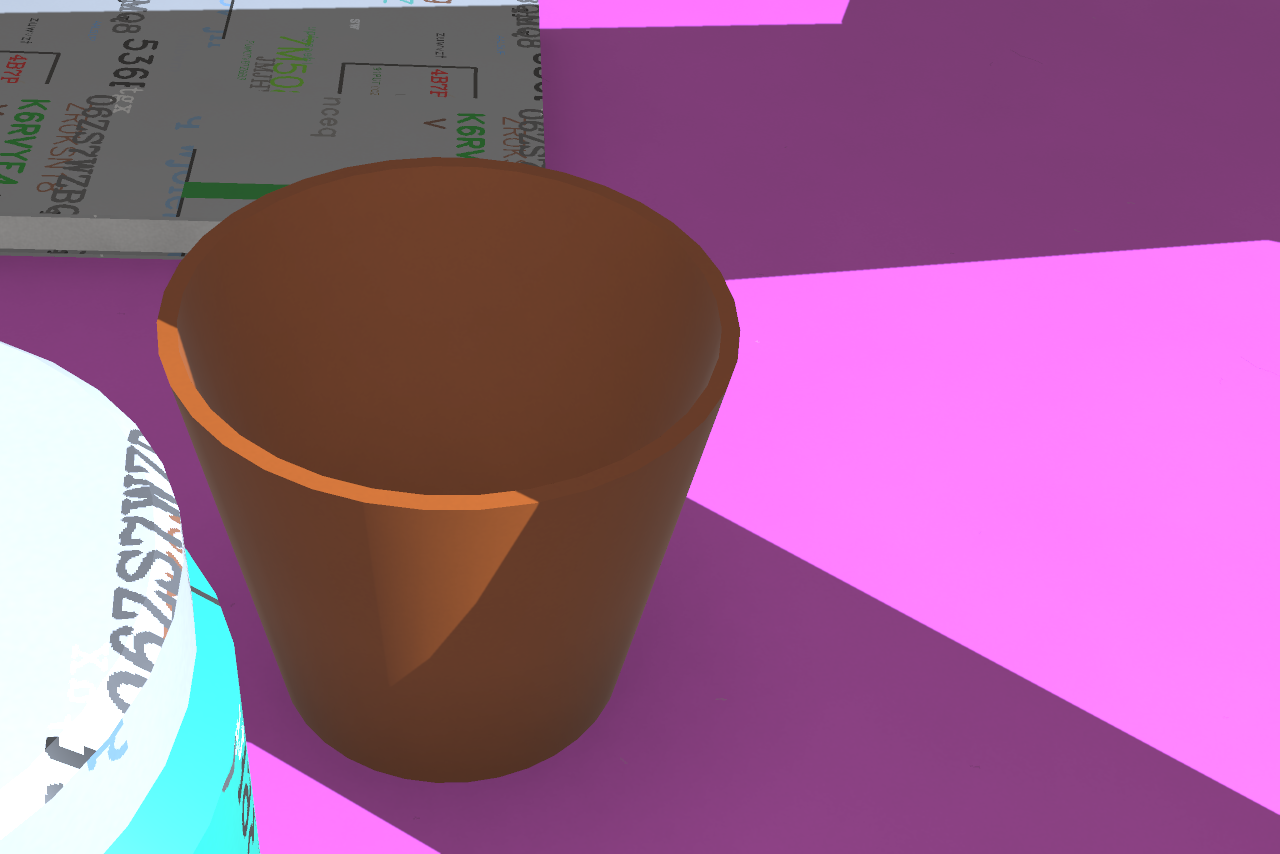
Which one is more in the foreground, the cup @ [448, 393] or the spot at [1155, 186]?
the cup @ [448, 393]
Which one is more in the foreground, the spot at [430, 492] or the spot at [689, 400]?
the spot at [689, 400]
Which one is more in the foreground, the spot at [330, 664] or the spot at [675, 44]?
the spot at [330, 664]
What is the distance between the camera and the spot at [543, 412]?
approx. 12.6 inches
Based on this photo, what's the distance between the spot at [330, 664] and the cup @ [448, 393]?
approx. 2.7 inches
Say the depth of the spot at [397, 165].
approx. 11.7 inches
